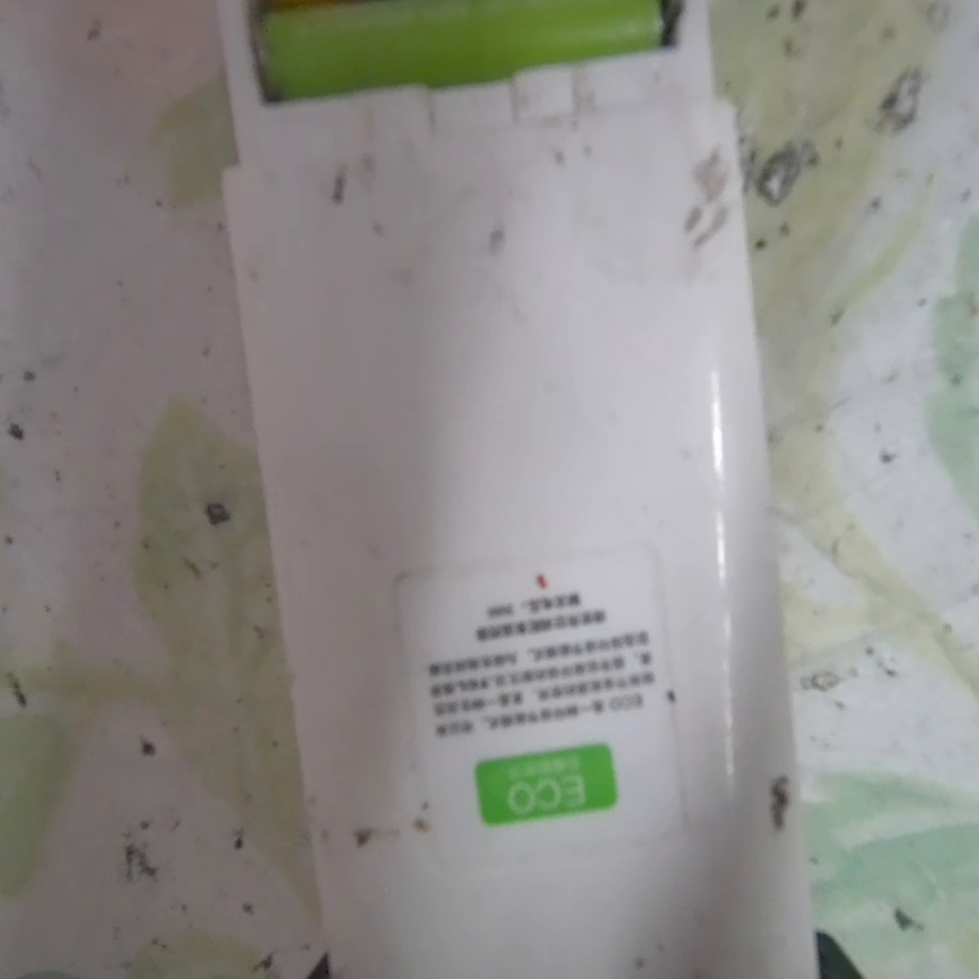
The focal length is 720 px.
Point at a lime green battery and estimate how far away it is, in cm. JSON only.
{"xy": [482, 32], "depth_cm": 7.7}
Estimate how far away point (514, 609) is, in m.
0.078
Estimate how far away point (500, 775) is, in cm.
7.9
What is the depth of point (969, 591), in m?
0.088
